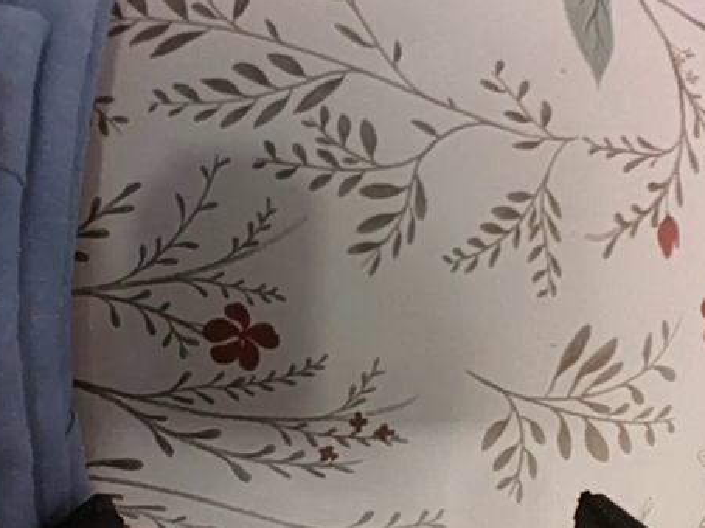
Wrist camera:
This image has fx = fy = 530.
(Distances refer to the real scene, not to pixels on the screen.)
line length the point at (x=137, y=170) to the point at (x=123, y=368): 4.3 centimetres
camera depth of the point at (x=575, y=402): 12.0 centimetres
estimated depth of the point at (x=98, y=519): 8.3 centimetres
depth of the point at (x=434, y=351): 11.4 centimetres
